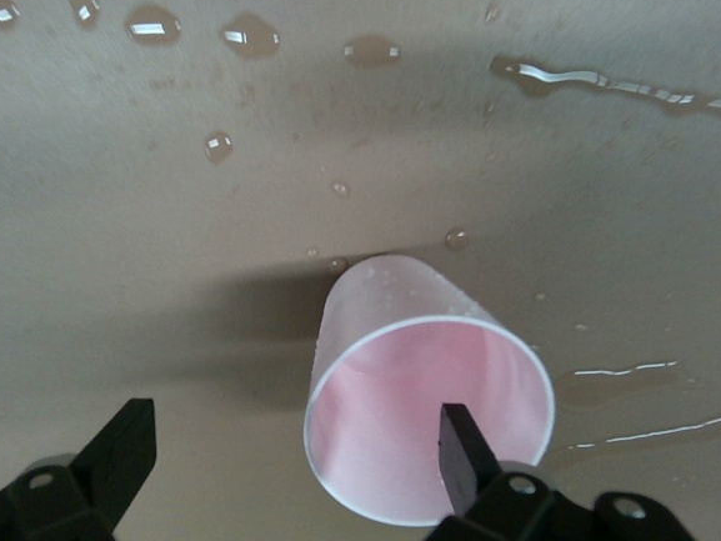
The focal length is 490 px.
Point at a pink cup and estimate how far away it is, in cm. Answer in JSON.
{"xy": [406, 346], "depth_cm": 22.4}
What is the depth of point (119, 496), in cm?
12.5
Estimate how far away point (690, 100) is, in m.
0.20
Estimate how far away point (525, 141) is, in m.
0.20
